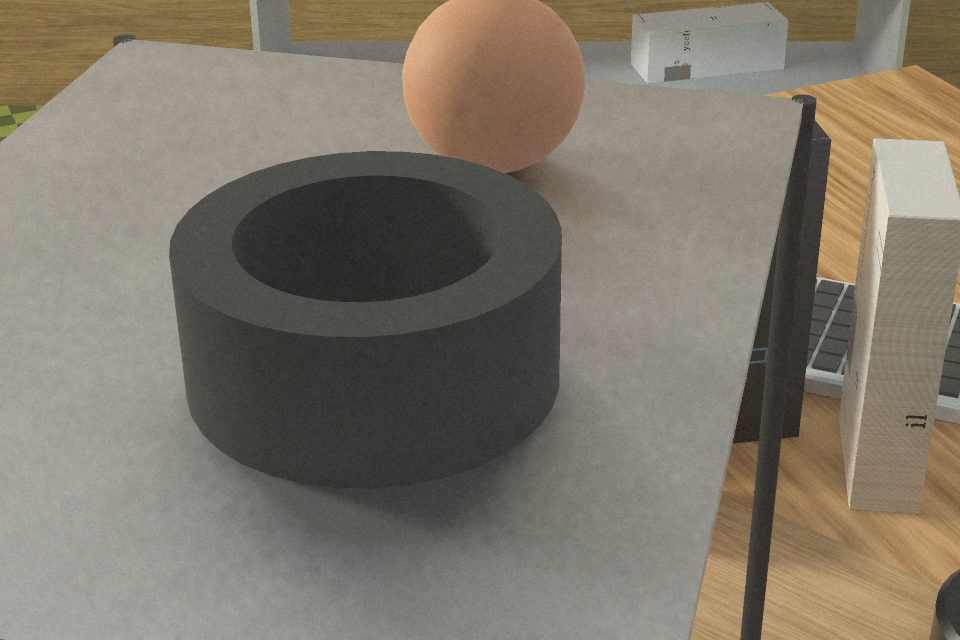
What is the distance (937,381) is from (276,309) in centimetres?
55.3

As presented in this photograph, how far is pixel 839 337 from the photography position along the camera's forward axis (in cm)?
107.0

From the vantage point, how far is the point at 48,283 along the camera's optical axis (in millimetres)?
537

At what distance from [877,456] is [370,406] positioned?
556 mm

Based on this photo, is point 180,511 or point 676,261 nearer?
point 180,511

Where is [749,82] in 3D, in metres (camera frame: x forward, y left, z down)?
(2.282, -0.377, -0.332)

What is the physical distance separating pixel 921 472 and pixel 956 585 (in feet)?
0.34

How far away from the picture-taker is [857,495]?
3.065ft

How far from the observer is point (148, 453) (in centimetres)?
45.5

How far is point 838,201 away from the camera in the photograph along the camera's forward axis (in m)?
1.27

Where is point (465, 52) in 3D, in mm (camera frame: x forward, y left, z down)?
(563, 5, -92)

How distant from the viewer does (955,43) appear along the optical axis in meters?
3.50

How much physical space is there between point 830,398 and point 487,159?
20.55 inches

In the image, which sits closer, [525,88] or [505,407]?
[505,407]

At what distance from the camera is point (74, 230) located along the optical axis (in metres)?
0.57

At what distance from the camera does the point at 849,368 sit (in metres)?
0.98

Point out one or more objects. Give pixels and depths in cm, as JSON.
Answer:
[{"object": "box", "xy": [899, 323], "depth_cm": 87.3}]

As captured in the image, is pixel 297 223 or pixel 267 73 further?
pixel 267 73
